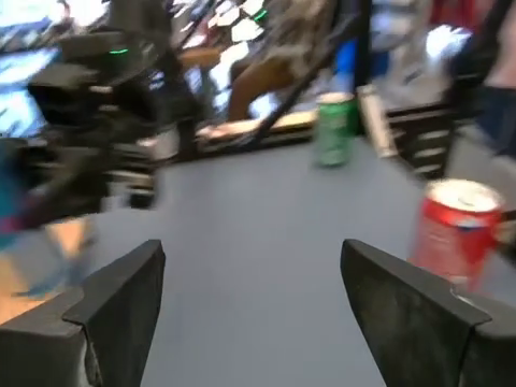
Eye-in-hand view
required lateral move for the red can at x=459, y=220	Right.
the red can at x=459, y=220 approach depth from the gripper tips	19cm.
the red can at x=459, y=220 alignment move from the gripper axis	Right 20cm, then down 7cm.
